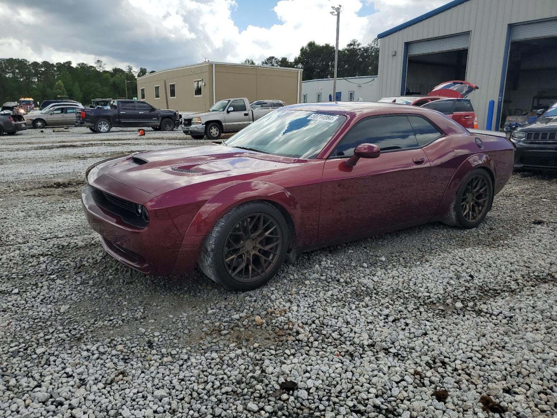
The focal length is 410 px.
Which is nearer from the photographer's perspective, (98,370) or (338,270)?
(98,370)

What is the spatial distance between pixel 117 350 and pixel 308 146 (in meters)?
2.28

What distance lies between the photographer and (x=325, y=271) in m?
3.70

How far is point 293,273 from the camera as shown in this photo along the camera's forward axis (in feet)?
12.0

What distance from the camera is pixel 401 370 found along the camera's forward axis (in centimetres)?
237

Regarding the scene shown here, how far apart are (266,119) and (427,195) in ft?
6.40

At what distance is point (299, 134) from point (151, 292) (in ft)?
6.43

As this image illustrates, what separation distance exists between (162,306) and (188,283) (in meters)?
0.39

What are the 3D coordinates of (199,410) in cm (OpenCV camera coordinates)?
(-40, 102, 205)

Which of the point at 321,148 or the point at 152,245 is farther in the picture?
the point at 321,148

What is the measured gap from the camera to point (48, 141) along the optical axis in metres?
16.0

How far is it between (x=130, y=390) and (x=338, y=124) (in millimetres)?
2769

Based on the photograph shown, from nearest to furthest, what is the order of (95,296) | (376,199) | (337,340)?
(337,340)
(95,296)
(376,199)

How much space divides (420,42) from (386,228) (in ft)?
59.0

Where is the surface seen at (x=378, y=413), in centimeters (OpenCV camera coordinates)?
(50, 103, 205)

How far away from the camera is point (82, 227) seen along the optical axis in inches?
191

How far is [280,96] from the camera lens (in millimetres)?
33375

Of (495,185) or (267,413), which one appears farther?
(495,185)

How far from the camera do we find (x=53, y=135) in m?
19.3

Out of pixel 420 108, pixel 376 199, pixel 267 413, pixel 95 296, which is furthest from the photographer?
pixel 420 108

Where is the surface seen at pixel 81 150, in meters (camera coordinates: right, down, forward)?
(-6.15, -1.81, 12.73)

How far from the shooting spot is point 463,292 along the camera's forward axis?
334cm

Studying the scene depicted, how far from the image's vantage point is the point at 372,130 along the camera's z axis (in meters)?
3.98
